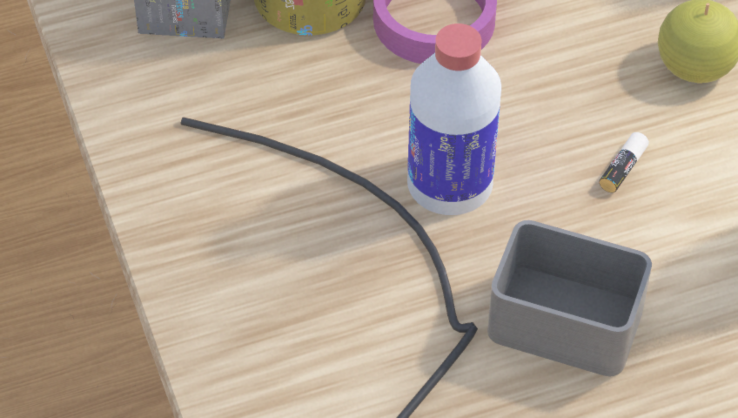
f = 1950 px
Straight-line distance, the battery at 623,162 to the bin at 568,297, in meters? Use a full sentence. The vector from the battery at 623,162 to the bin at 568,297 has a length of 0.12 meters.
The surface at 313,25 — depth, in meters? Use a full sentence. The picture puts the surface at 313,25 at a depth of 1.45 meters.
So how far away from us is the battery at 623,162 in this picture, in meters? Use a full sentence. From the look of it, the battery at 623,162 is 1.38 meters from the camera.
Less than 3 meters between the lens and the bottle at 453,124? Yes.
